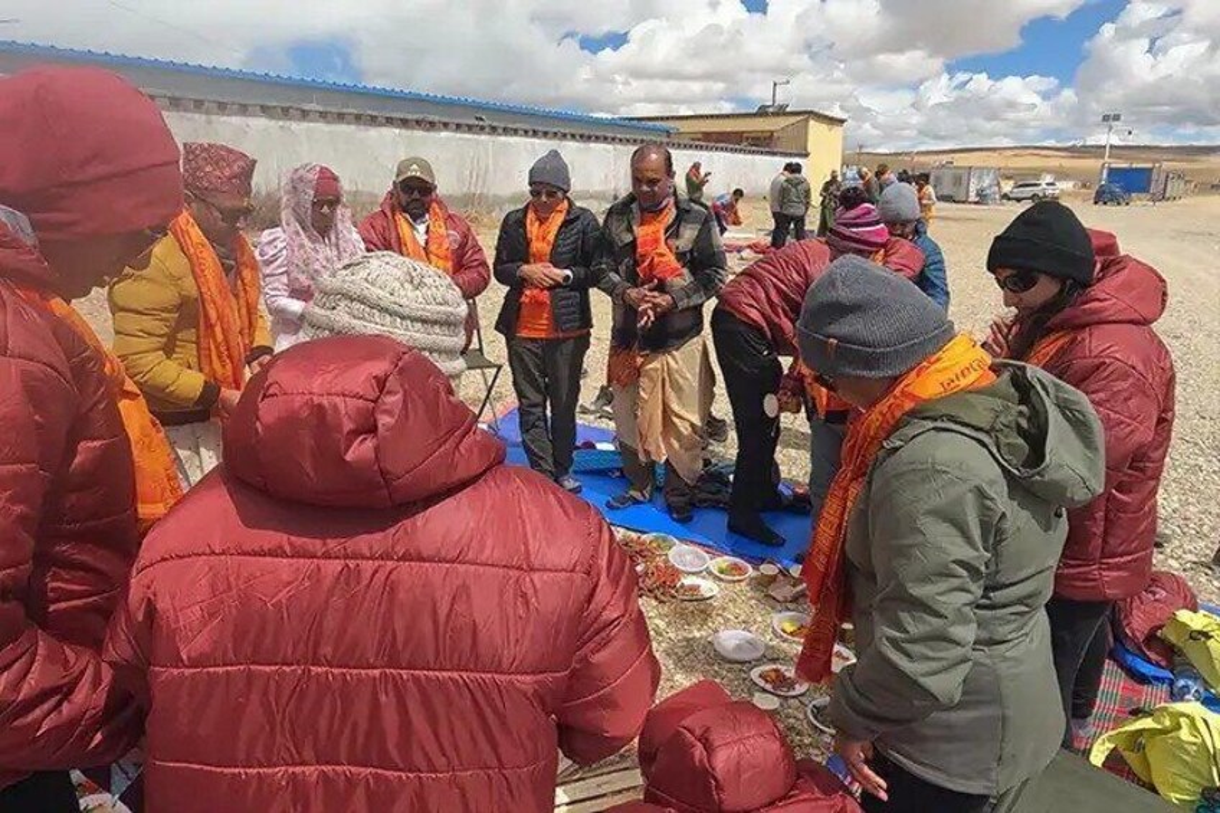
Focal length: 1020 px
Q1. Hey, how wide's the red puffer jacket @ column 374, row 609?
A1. 0.62 m

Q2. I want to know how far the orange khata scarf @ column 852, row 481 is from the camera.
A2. 1.82 m

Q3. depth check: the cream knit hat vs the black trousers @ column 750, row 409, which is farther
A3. the black trousers

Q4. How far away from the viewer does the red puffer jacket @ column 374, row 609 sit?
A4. 1.21 m

